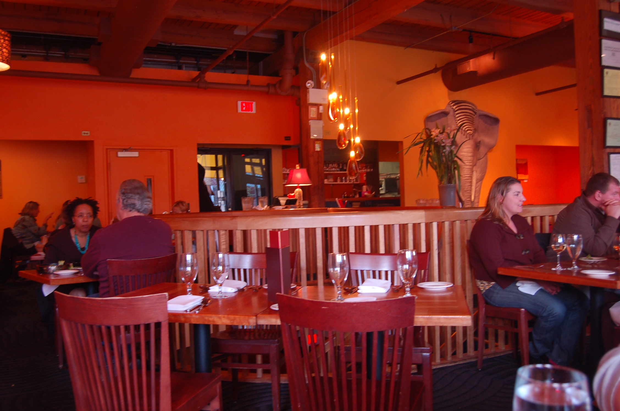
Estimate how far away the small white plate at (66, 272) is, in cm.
368.4
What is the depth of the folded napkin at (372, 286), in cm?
237.5
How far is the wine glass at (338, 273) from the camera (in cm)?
213.5
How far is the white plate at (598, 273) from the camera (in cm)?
265.0
